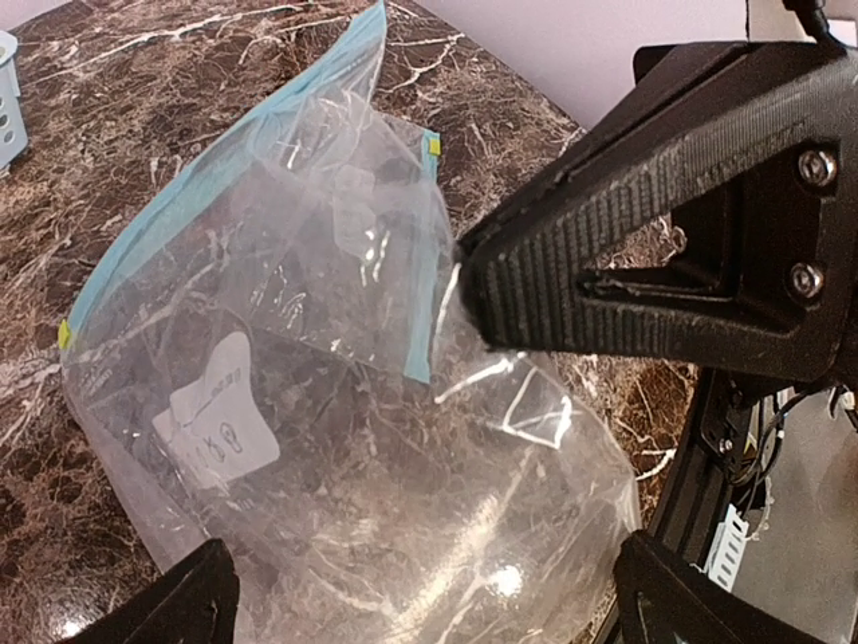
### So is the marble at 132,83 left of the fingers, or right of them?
Left

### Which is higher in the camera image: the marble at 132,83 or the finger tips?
The marble at 132,83

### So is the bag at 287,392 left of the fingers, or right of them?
Left

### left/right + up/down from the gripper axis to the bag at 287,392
Left by 2.8 in and down by 1.6 in

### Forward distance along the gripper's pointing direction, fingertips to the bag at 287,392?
5.5 in

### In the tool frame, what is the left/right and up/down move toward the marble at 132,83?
Left by 8.9 in and up by 5.8 in

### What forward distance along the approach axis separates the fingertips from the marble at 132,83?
10.5 in

